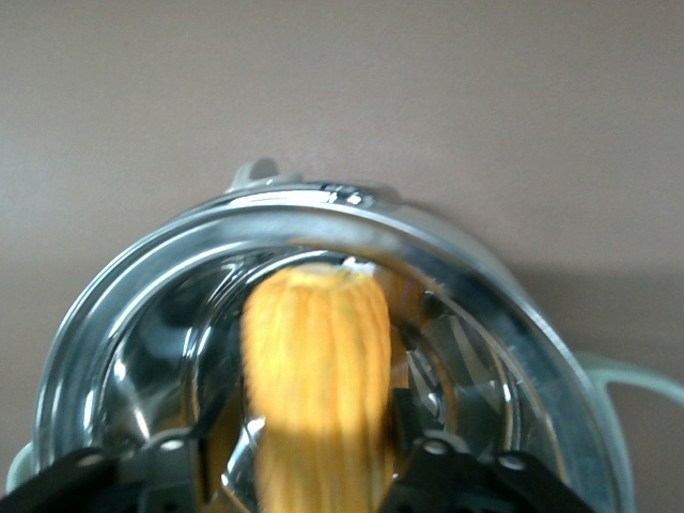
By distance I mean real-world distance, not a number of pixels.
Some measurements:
Query: Please compute the straight-line distance between pixel <352, 409> and pixel <498, 416>. Roughly is fine.
Result: approximately 69 millimeters
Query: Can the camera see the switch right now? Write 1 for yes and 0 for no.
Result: 0
Query: Point to the corn, then give the depth in millimetres.
Result: <315, 353>, 148 millimeters
